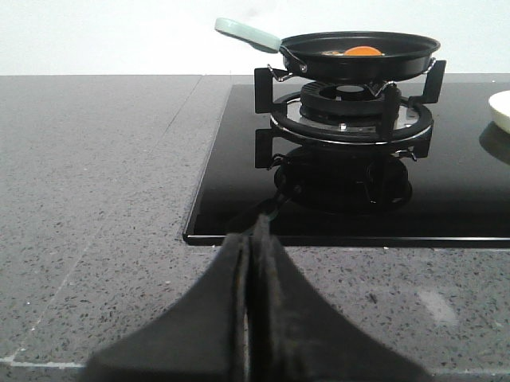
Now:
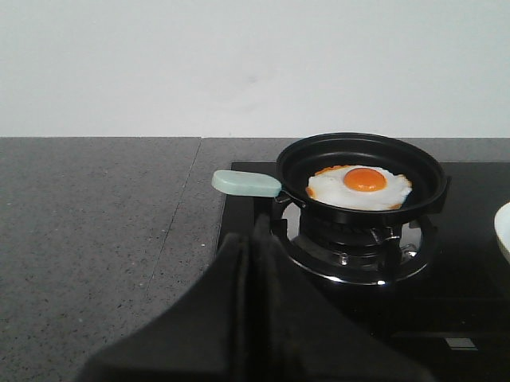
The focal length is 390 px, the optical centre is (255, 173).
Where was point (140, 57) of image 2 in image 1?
out of view
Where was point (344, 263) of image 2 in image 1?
[343, 129]
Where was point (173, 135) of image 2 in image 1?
[175, 73]
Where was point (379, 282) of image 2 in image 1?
[378, 143]
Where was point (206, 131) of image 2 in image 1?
[208, 68]
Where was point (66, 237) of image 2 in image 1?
[71, 126]
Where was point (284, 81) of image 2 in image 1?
[283, 13]
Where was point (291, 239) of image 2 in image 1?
[291, 119]
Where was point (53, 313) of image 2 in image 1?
[59, 165]
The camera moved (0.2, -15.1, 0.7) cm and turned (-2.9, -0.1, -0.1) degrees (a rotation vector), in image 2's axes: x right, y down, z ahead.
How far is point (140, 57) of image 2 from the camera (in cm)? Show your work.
Match in image 1: out of view, so can't triangulate
Depth ≈ 62.6 cm
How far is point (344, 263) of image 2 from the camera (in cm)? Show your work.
Match in image 1: (343, 129)
Lens distortion: small
Corrected for the turn = (343, 129) rotated by (2.9, 0.1, 0.1) degrees = (344, 109)
Parallax in y = 109 − 263 = -154 px
Pixels from centre = 109 − 173 = -64 px
Depth = (focal length × move down − pixels from centre × move ahead) / parallax = (390 × (-15.1) − (-64) × 0.7) / (-154) = (-5889 − (-44.8)) / (-154) = -5844.2 / (-154) = 37.9 cm
